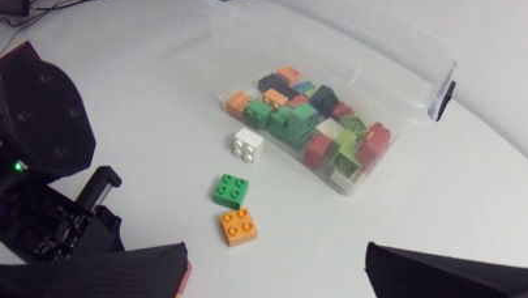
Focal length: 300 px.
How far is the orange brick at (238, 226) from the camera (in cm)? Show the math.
Physical size ≈ 3.6 cm
Endpoints: (233, 210), (244, 242)
Size in the image = √((244 − 233)² + (242 − 210)²) = 34 px
Depth = focal length × physical size / size in the image = 300 × 3.6 / 34 = 31.8 cm
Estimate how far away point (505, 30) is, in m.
0.401
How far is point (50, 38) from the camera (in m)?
0.525
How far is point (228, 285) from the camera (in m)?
0.283
